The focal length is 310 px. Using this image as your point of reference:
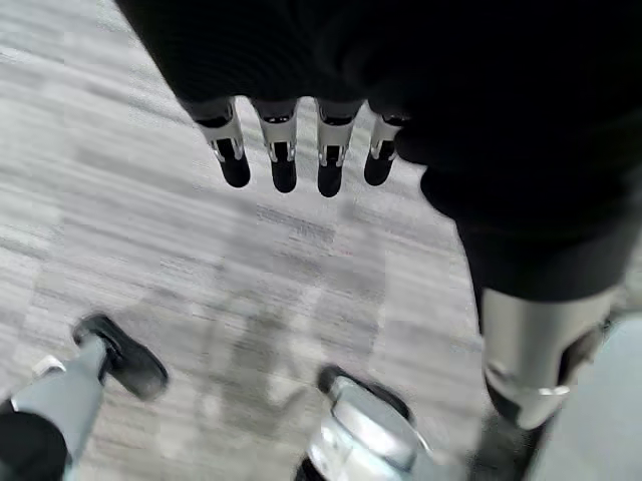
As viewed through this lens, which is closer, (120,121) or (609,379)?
(609,379)

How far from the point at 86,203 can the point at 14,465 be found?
43.1 centimetres

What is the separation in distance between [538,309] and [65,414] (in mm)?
455

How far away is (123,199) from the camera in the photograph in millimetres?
562

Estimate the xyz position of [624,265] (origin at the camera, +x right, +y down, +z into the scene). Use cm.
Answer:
(5.9, 0.1, 6.2)

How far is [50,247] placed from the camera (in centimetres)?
55.1

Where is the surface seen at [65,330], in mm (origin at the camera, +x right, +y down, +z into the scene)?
(-469, 129, 560)

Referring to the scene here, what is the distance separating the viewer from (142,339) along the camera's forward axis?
0.58 metres

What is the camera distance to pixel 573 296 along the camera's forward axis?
0.07m

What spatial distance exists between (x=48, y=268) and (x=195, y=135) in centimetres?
34.9

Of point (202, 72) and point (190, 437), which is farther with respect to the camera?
point (190, 437)

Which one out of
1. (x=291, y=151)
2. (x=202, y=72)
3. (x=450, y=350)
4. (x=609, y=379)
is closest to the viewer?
(x=202, y=72)

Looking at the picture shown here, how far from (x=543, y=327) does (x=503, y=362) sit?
0.02 m

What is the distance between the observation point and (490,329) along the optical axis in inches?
3.22

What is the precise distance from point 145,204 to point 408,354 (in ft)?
1.91

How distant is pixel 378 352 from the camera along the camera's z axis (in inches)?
24.95

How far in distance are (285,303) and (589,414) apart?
504 millimetres

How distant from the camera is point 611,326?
51.9cm

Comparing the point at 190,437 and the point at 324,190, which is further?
the point at 190,437

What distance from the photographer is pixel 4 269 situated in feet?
1.78

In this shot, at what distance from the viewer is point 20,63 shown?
1.749 feet

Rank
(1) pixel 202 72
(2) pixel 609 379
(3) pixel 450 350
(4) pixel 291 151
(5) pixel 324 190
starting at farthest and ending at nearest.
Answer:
(3) pixel 450 350
(2) pixel 609 379
(5) pixel 324 190
(4) pixel 291 151
(1) pixel 202 72

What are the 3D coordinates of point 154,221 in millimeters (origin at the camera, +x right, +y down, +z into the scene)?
(-314, -67, 570)
